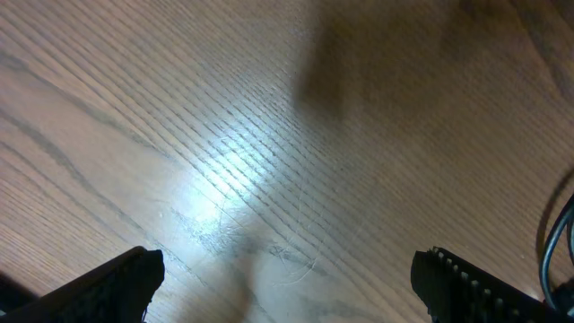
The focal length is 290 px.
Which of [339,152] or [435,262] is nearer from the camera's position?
[435,262]

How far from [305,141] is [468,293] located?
0.420 feet

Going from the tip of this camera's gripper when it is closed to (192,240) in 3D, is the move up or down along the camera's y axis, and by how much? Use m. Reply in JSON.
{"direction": "down", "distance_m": 0.026}

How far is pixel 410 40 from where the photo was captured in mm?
163

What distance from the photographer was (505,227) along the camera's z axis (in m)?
0.190

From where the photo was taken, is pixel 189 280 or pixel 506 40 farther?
pixel 189 280

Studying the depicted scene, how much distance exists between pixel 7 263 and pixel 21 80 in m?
0.171

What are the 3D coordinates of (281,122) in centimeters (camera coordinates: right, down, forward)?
(-0.5, -2.5, 18.7)

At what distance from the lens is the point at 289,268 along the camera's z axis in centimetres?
22.1

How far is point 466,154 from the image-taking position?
179mm

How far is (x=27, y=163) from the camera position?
0.728 ft

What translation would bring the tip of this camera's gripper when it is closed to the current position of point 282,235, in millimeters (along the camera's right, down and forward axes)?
(-4, 20, 117)

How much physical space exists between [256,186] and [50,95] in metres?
0.158

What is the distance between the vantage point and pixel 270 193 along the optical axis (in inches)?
8.00

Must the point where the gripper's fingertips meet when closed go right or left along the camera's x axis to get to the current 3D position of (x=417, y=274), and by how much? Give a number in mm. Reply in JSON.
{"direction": "right", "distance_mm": 47}

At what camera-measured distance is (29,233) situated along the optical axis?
24.4 centimetres

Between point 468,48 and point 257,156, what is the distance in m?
0.139

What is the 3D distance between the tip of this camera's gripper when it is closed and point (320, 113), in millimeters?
110

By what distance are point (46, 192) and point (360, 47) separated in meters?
0.258

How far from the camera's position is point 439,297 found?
89 mm

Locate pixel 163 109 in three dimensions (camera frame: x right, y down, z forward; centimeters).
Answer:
(-8.4, -3.5, 19.4)

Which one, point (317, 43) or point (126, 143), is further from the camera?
point (126, 143)

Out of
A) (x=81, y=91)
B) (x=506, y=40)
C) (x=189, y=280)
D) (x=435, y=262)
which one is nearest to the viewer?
(x=435, y=262)

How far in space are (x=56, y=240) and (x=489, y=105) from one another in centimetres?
33.7

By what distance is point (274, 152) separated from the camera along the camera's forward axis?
7.61 inches

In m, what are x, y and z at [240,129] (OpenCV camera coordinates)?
(-0.032, -0.021, 0.191)

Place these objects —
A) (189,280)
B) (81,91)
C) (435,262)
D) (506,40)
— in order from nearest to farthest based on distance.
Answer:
(435,262) < (506,40) < (81,91) < (189,280)
